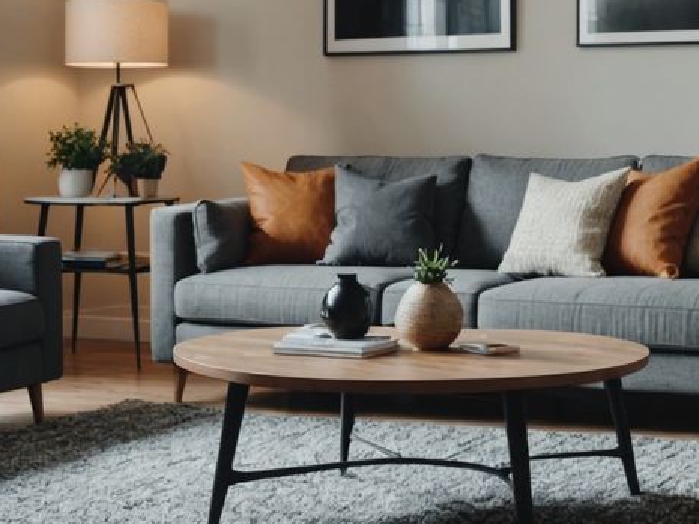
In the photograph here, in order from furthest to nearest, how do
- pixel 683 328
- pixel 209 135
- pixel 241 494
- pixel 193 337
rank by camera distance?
pixel 209 135 → pixel 193 337 → pixel 683 328 → pixel 241 494

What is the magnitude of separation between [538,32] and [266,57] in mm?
1225

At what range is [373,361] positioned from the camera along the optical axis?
340 centimetres

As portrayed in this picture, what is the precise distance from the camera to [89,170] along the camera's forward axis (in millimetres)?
6161

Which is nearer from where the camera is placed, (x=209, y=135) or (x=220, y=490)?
(x=220, y=490)

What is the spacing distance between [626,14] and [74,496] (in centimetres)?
289

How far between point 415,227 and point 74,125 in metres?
2.15

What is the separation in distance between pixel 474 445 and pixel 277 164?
91.3 inches

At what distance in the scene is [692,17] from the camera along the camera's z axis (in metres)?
5.41

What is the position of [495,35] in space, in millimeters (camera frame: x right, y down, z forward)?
(564, -878, 5822)

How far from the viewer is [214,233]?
5.33 metres

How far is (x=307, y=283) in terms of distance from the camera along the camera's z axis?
16.5 feet

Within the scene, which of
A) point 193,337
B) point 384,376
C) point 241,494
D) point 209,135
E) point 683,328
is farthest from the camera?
point 209,135

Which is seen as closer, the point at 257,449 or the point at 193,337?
the point at 257,449

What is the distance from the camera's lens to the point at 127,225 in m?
6.20

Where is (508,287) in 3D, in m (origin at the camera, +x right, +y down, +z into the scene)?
(0.50, 0.08, 4.73)

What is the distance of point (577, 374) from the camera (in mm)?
3186

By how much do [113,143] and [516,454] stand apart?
12.5ft

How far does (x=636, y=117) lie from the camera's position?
556cm

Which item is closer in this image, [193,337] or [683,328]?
[683,328]

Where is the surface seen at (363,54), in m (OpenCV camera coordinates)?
(0.06, -0.84, 6.14)

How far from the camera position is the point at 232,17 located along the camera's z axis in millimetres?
6418

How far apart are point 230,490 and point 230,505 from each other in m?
0.17
